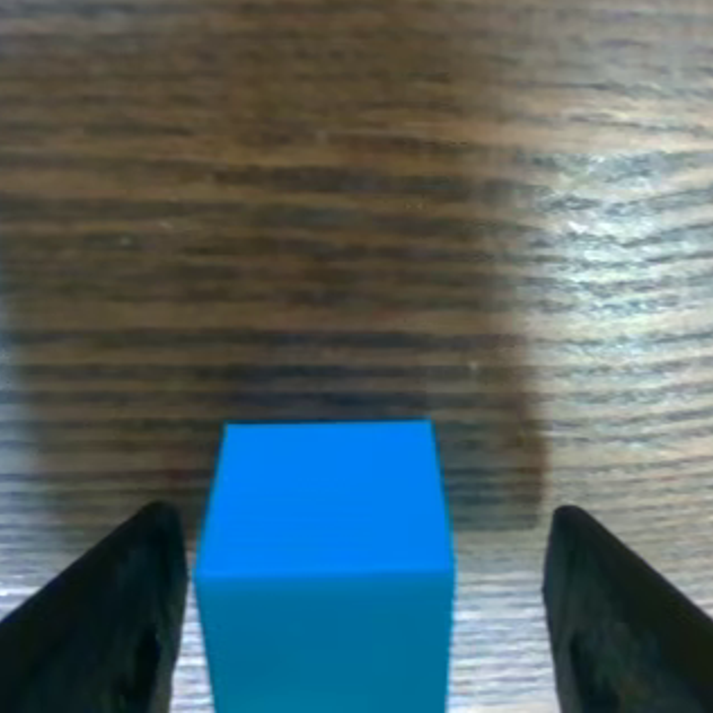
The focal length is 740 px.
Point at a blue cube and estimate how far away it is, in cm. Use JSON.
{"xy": [323, 553], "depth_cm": 7.4}
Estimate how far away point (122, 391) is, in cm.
9.1
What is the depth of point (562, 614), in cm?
8.7
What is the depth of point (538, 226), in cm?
8.4
